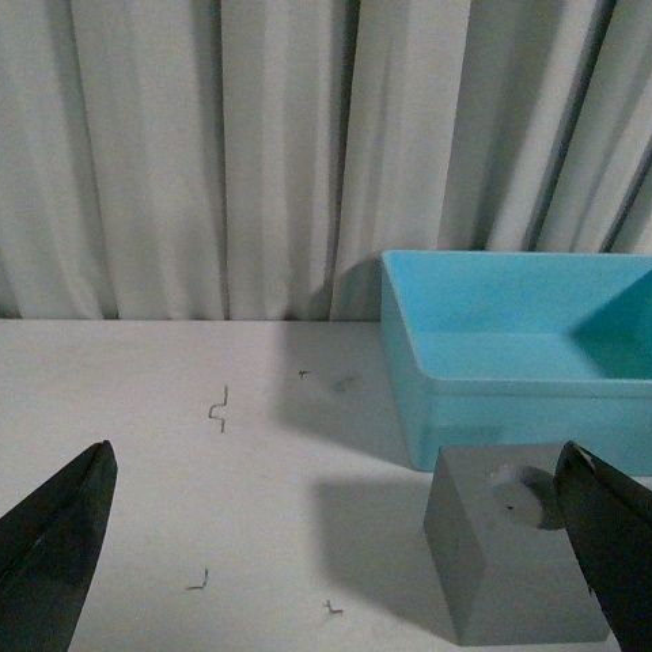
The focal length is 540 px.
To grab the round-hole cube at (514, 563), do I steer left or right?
right
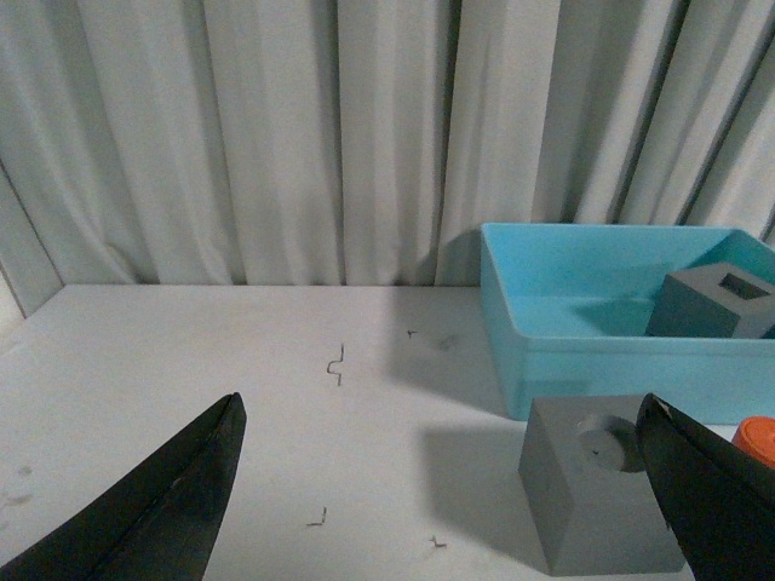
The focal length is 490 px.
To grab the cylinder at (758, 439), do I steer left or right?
right
